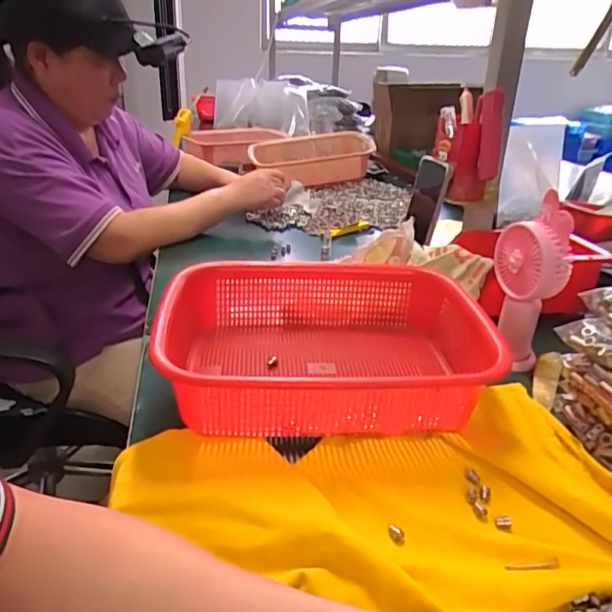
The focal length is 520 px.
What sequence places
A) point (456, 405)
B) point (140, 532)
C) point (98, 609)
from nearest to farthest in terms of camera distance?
point (98, 609) → point (140, 532) → point (456, 405)

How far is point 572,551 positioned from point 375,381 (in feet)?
0.528

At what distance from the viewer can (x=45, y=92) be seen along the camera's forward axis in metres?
0.788

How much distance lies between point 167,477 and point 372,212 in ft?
2.436

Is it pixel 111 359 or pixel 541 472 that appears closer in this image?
pixel 541 472

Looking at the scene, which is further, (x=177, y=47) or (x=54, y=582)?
(x=177, y=47)

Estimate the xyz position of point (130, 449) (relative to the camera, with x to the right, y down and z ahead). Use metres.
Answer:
(-0.136, 0.111, 0.398)

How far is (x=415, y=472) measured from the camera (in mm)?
386

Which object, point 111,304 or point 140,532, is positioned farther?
point 111,304

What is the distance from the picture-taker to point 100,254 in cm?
81.4

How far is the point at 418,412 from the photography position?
416 mm

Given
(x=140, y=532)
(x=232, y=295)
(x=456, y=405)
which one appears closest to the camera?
(x=140, y=532)

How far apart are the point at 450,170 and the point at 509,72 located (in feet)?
0.402

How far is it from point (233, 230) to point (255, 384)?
63.7cm

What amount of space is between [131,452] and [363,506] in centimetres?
18.1

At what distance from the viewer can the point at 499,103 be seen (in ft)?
1.936

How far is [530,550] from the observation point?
32.8cm

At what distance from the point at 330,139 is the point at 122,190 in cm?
59.5

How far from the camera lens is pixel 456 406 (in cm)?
41.7

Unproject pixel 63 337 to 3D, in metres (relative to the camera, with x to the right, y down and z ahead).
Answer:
(-0.446, 0.058, 0.947)

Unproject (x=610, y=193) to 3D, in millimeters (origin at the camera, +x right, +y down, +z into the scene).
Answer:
(601, -223, 1019)

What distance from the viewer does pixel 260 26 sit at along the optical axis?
7.733 feet

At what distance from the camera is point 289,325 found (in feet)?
1.828
